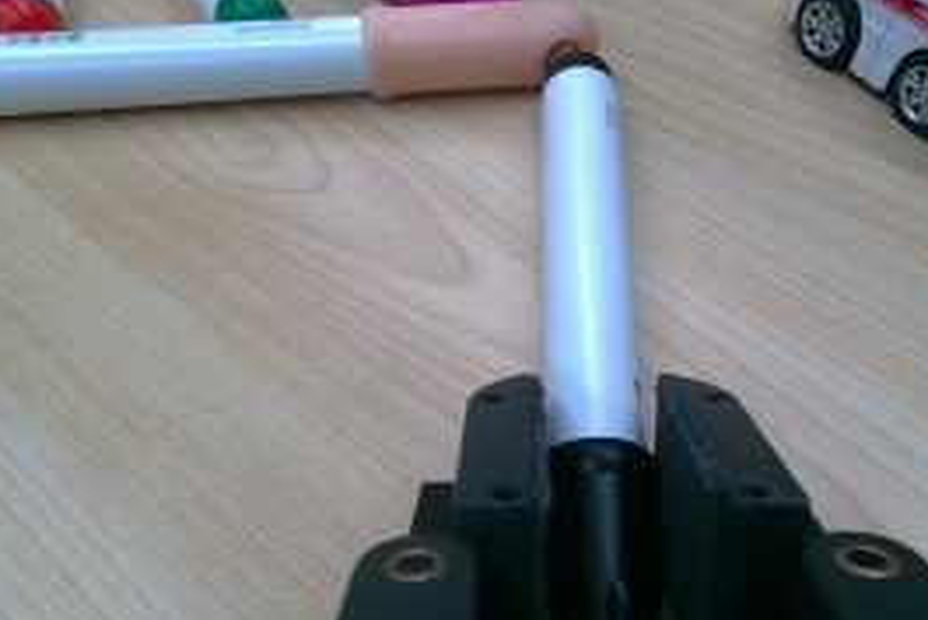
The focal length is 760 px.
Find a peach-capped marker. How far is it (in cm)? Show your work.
Position in the image: (393, 50)
Opposite edges: (255, 21), (259, 95)
Size in pixels = √((259 − 255)² + (95 − 21)²) = 74 px
True size ≈ 1.4 cm
Depth = focal length × true size ÷ size in pixels = 760 × 1.4 ÷ 74 = 14.4 cm
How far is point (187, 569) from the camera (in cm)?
10.7
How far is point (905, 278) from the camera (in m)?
0.135
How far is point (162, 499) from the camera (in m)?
0.113
